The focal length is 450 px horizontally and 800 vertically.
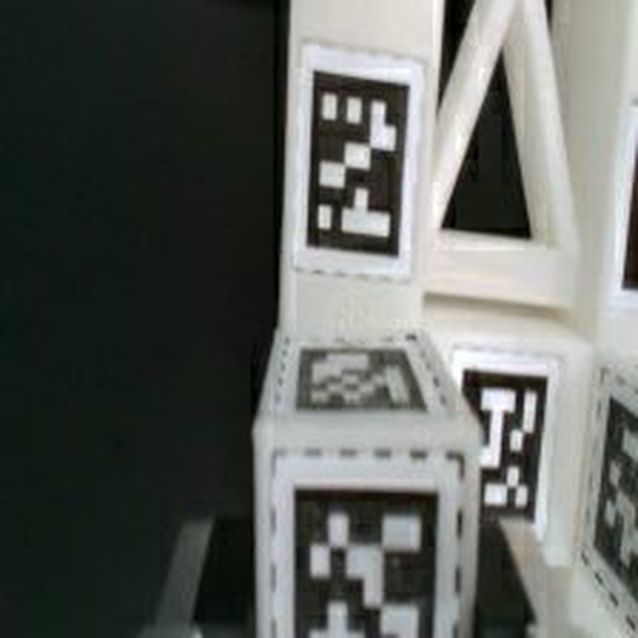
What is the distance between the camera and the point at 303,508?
6.1cm

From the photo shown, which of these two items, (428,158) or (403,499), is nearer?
(403,499)

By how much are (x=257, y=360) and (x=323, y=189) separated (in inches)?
4.30

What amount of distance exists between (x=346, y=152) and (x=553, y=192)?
0.05 m

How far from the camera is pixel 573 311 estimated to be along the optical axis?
103mm

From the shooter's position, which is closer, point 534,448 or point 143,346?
point 534,448

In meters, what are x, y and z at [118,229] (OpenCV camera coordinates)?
(-0.083, -0.019, 0.183)

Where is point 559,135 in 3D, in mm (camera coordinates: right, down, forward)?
(53, -22, 101)

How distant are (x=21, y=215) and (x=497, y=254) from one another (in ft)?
0.58

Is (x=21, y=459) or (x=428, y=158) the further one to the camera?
(x=21, y=459)

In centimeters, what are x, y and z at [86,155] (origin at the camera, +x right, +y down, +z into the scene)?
(-9.4, -3.5, 17.9)

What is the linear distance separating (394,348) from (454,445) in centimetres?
2.8

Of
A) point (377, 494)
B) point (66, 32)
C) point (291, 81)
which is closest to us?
point (377, 494)

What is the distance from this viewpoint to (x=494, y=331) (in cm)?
9.8

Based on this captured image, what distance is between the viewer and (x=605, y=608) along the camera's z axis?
0.298 feet

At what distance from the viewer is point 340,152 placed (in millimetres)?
90

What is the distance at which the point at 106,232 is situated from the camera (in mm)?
183

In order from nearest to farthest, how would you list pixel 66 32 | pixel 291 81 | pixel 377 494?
pixel 377 494
pixel 291 81
pixel 66 32

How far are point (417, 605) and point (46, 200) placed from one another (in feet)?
0.58

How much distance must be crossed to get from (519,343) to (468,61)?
0.119ft

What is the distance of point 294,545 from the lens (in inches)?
2.43

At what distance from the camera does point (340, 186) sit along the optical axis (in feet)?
0.30

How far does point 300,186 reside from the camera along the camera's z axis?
0.296 ft
